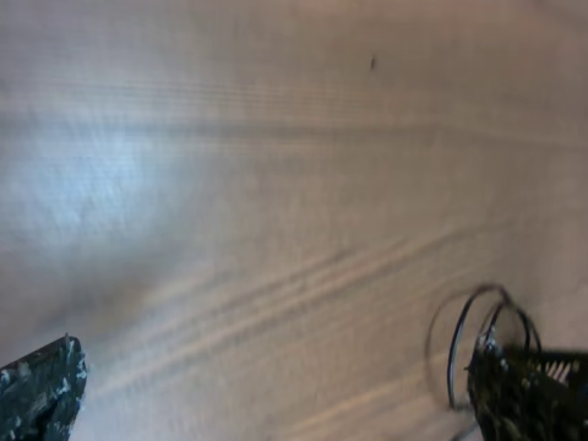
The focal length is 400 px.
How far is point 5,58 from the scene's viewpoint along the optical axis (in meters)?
0.176

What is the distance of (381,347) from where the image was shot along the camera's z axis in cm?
33.5

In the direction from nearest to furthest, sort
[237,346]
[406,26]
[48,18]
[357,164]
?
[48,18] → [237,346] → [357,164] → [406,26]

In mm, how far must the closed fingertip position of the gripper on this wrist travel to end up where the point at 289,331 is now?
187

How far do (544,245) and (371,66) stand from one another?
0.357 meters

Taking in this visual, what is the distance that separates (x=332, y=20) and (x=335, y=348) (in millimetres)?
243

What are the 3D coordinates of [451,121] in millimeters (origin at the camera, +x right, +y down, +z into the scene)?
(149, -93, 381)

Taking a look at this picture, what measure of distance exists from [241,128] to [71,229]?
114 mm

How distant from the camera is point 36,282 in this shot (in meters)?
0.187

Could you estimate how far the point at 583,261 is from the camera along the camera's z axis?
1.945 feet

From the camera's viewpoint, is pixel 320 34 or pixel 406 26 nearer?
pixel 320 34

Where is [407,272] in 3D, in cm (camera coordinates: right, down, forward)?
(9.9, 4.6, 35.0)

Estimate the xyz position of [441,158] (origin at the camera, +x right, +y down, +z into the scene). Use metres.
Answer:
(0.137, -0.058, 0.374)

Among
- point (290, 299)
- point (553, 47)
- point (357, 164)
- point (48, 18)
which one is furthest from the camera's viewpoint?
point (553, 47)

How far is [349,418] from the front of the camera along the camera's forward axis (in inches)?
12.45

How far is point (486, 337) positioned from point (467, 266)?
0.093 metres

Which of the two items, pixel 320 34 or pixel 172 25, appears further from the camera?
pixel 320 34

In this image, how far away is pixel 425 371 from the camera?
1.226 ft

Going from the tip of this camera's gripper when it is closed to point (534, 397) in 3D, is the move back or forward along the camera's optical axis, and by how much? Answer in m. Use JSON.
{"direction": "back", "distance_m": 0.022}

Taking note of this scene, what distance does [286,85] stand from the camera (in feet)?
0.877

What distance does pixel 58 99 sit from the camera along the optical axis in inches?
7.44

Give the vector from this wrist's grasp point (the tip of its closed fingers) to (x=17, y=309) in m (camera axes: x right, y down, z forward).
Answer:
(-0.127, 0.008, 0.087)

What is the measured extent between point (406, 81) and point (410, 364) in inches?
9.78

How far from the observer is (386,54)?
0.324 meters

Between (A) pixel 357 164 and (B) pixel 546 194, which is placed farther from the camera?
(B) pixel 546 194

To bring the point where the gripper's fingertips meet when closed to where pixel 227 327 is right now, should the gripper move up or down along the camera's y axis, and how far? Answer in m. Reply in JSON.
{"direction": "down", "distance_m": 0.033}

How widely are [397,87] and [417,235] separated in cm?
12.8
